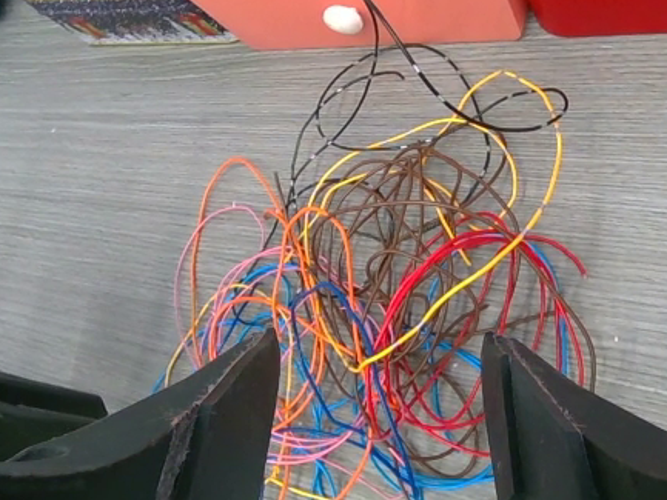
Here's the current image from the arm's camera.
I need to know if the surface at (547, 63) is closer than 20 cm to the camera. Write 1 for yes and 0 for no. 0
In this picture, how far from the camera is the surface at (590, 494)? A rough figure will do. 7 cm
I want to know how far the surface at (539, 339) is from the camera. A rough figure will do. 27 cm
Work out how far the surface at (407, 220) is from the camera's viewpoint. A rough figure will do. 32 cm
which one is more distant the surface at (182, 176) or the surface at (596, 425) The surface at (182, 176)
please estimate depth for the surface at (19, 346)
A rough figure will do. 46 cm
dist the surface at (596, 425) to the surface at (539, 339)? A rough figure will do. 20 cm
